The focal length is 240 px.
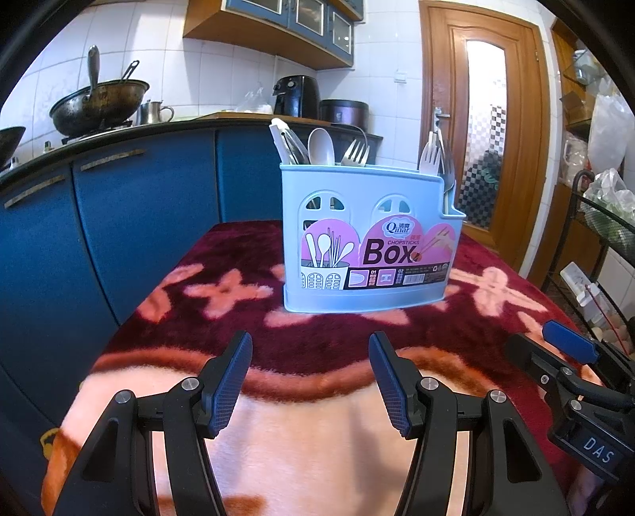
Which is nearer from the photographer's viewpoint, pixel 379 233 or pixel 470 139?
pixel 379 233

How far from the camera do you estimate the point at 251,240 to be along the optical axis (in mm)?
399

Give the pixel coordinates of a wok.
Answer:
[99,103]

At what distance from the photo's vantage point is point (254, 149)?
66.9 cm

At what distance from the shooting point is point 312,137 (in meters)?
0.213

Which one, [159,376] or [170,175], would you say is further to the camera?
[170,175]

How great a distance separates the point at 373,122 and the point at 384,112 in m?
0.112

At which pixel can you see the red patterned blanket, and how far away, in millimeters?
(238, 318), 225 millimeters

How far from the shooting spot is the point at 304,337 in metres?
0.202

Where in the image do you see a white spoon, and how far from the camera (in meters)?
(320, 146), 0.220 meters

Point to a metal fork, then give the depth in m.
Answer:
(354,152), 0.237 m

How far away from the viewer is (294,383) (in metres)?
0.160

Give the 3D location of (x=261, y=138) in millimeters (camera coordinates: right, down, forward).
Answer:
(-160, -415, 674)

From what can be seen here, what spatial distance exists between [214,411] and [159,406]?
0.022m

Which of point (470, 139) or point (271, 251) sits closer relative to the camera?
point (271, 251)

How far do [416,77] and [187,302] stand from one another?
5.676ft

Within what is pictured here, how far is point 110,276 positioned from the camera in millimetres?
416

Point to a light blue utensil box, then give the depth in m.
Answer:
(369,237), 0.205 m

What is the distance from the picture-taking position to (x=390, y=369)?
8.6 centimetres

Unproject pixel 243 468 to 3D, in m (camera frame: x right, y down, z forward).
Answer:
(-0.039, 0.111, 0.101)

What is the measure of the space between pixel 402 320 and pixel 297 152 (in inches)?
7.62

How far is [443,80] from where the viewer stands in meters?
1.007
